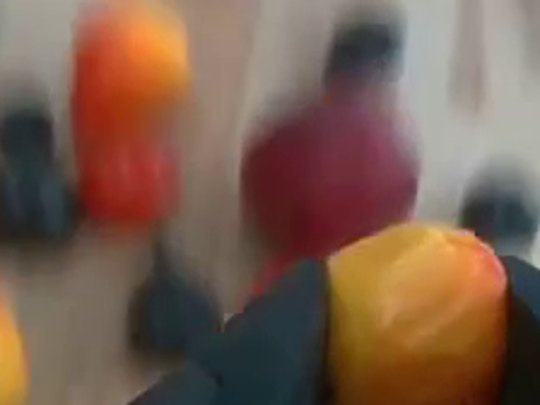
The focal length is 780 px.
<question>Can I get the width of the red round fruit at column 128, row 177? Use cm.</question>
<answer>2.3 cm</answer>
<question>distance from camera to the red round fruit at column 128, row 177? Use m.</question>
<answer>0.193 m</answer>
